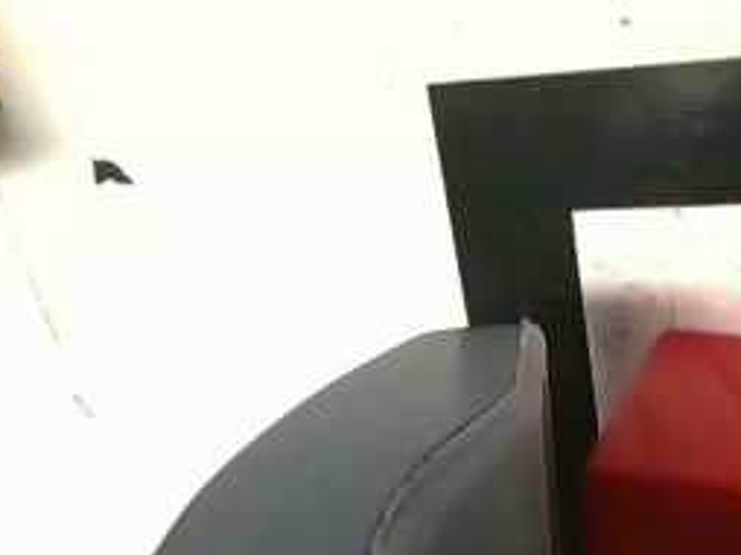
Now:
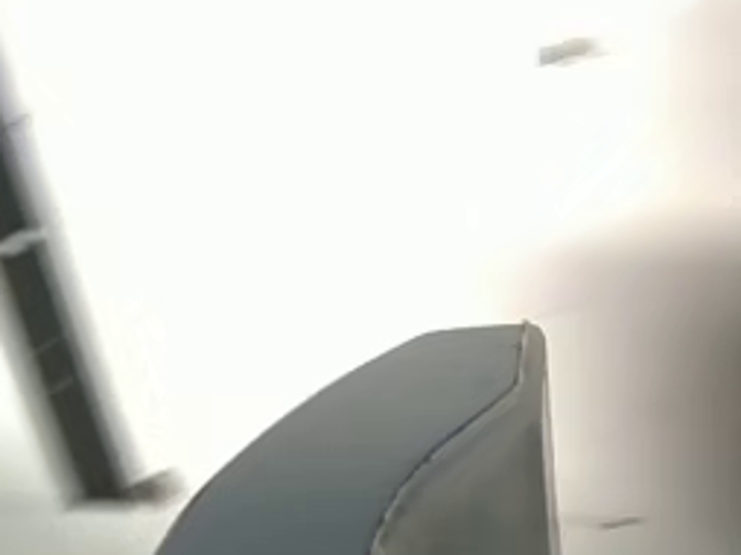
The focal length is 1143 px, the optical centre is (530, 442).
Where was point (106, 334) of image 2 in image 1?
out of view
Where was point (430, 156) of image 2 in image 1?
[13, 281]
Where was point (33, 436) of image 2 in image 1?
out of view
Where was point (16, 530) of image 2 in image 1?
out of view
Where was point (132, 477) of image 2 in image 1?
out of view
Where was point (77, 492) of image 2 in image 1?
out of view
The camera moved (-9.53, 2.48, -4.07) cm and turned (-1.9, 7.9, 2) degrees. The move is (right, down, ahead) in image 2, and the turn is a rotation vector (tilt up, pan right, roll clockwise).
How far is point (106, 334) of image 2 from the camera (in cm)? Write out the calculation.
Match in image 1: out of view, so can't triangulate
Depth by eye ≈ 25.4 cm
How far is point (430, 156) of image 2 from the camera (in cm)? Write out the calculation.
Match in image 1: (13, 281)
Lens distortion: small
Corrected for the turn = (13, 281) rotated by (1.9, -7.9, -2) degrees = (-201, 251)
Shift in x = -201 − 430 = -631 px
Pixels from centre = -201 − 530 = -731 px
Depth = (focal length × move right − pixels from centre × move ahead) / shift = (1143 × (-9.53) − (-731) × (-4.07)) / (-631) = (-10892.79 − 2975.17) / (-631) = -13867.96 / (-631) = 22.0 cm
